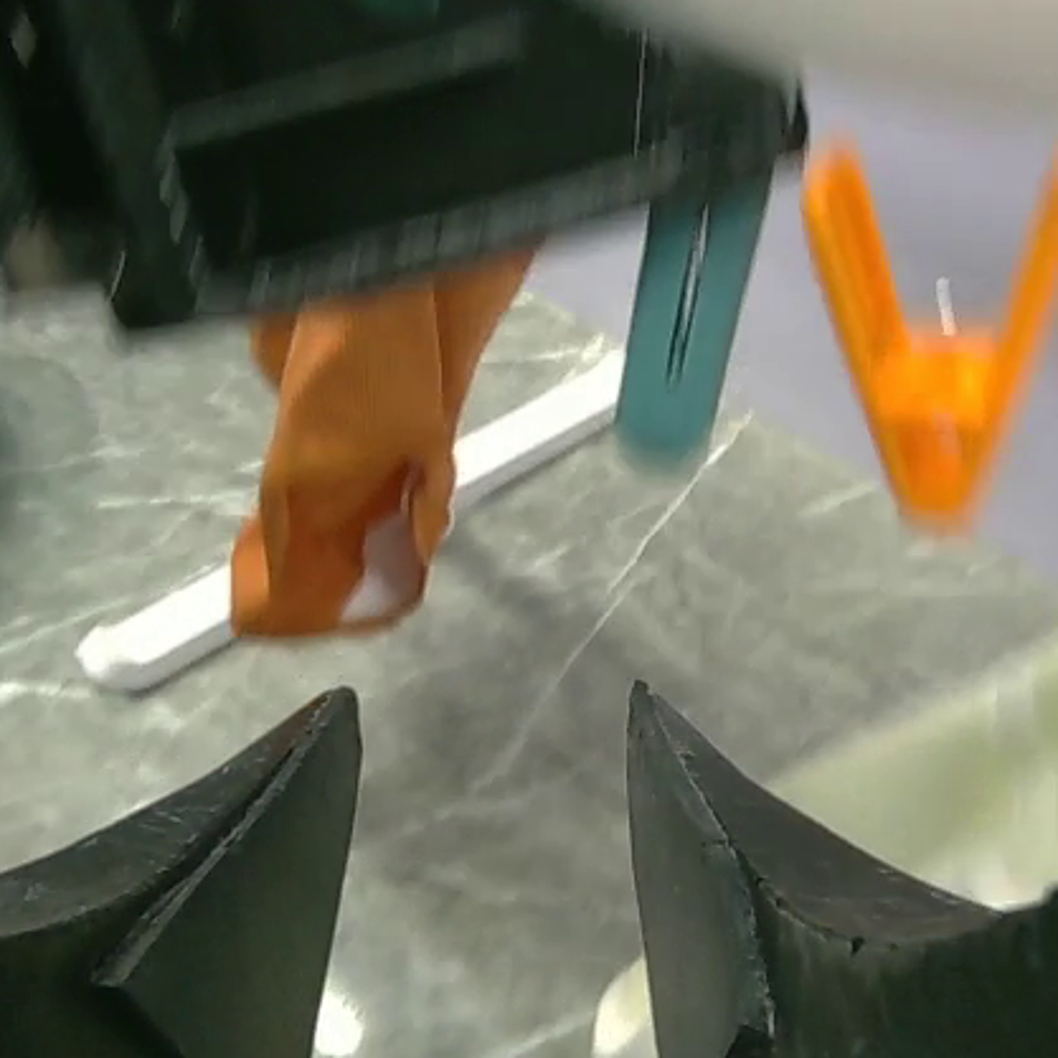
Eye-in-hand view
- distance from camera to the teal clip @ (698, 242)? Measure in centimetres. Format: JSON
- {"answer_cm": 14}
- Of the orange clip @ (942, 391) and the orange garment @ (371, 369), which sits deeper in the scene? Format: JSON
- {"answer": "orange garment"}
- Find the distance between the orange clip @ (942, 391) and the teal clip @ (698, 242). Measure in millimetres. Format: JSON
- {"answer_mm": 40}
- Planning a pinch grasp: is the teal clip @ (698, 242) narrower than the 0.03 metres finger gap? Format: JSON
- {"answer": true}
